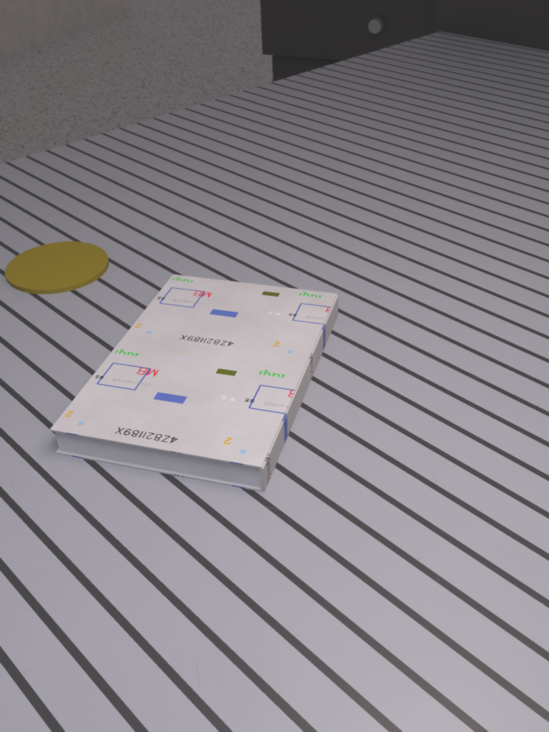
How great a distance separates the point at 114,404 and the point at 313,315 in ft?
0.518

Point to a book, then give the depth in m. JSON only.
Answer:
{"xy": [203, 382], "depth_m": 0.490}

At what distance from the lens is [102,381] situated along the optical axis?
1.623 ft

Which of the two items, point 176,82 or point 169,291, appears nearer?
point 169,291

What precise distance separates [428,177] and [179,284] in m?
0.332

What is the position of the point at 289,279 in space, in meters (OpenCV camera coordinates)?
(0.012, -0.071, 0.633)

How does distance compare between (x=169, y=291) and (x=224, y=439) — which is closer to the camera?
(x=224, y=439)

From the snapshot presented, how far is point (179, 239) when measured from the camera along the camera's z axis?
69.7 centimetres

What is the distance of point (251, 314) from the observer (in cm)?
55.4

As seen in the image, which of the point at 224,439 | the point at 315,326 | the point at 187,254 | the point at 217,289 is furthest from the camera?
the point at 187,254

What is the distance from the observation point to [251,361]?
508 millimetres

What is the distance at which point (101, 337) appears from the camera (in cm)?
57.1

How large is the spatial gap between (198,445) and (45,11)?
4.479 metres

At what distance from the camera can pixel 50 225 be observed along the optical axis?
730 millimetres

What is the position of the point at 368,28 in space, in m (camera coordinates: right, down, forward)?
(0.175, -0.626, 1.445)

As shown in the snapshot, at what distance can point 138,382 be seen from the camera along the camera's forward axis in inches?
19.39

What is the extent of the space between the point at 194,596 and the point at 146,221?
0.438m

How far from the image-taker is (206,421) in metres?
0.459
